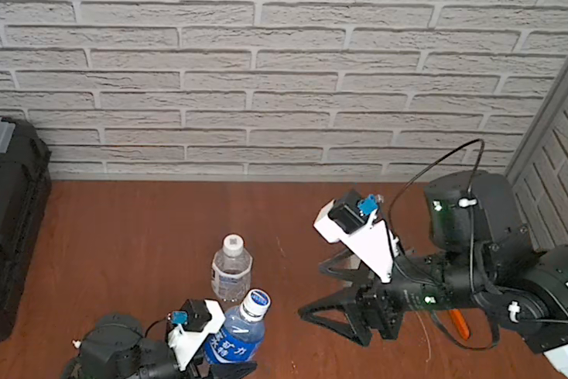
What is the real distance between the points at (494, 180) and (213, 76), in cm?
69.5
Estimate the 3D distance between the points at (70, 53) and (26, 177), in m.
0.242
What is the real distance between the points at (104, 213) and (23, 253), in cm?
23.7
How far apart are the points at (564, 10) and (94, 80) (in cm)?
84.7
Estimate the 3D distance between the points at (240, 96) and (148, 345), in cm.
63.8
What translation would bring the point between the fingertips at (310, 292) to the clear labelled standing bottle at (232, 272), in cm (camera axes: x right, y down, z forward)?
-8.2, -0.7, 23.1
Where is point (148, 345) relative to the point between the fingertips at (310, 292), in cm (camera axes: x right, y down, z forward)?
-18.4, 5.9, -0.4
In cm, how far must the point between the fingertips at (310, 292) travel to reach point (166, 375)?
21.3
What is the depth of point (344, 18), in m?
0.984
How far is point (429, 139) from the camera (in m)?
1.187
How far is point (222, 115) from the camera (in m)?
1.148
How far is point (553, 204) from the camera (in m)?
1.118
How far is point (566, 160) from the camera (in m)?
1.080
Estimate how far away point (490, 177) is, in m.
0.486
